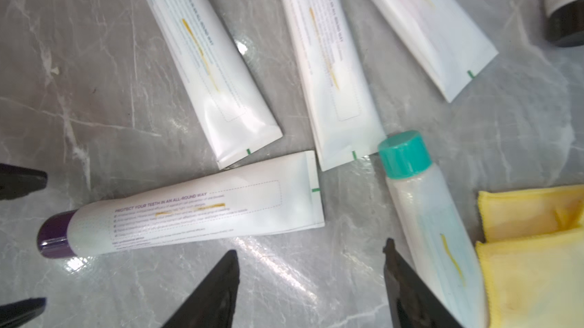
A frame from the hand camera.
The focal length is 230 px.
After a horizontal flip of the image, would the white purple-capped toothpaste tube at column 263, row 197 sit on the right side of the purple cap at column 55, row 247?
no
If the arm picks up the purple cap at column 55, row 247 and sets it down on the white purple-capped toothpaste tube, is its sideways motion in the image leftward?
no
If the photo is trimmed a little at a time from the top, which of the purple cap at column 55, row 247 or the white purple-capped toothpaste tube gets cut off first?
the white purple-capped toothpaste tube
